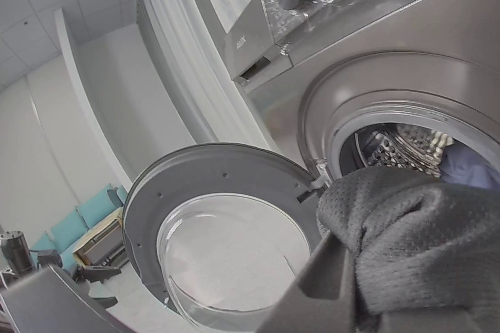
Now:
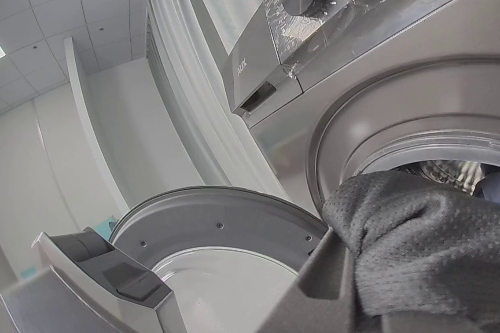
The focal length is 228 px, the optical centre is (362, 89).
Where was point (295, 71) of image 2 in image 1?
[286, 50]
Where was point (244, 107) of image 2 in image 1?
[243, 76]
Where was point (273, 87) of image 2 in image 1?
[268, 61]
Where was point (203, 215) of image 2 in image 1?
[211, 167]
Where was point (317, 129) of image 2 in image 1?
[304, 96]
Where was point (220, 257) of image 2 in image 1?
[225, 203]
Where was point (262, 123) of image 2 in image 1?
[258, 89]
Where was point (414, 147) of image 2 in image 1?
[379, 111]
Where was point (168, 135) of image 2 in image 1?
[162, 101]
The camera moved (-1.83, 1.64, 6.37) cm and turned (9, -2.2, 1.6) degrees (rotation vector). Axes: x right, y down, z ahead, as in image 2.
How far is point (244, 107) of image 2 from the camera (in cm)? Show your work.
Match in image 1: (243, 76)
Lens distortion: too large to triangulate
Estimated depth ≈ 34.8 cm
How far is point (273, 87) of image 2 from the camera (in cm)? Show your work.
Match in image 1: (268, 61)
Lens distortion: too large to triangulate
Estimated depth ≈ 28.3 cm
